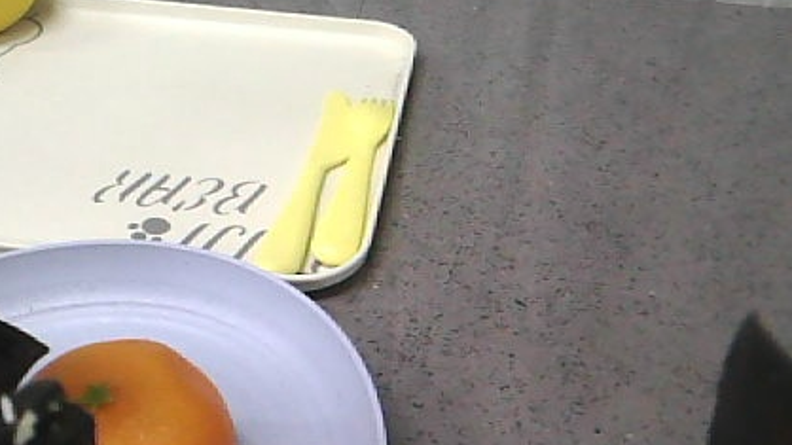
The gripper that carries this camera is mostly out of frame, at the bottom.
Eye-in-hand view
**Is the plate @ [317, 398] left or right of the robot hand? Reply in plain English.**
Horizontally, the plate @ [317, 398] is offset from the gripper to the left.

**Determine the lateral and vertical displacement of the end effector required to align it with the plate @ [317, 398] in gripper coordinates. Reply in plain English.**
The sideways and vertical offset from the gripper's axis to the plate @ [317, 398] is 1.1 inches to the left and 5.0 inches down.

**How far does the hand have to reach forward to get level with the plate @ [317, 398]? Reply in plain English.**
Measured along the approach axis, the fingertips are short of the plate @ [317, 398] by 8.0 inches.

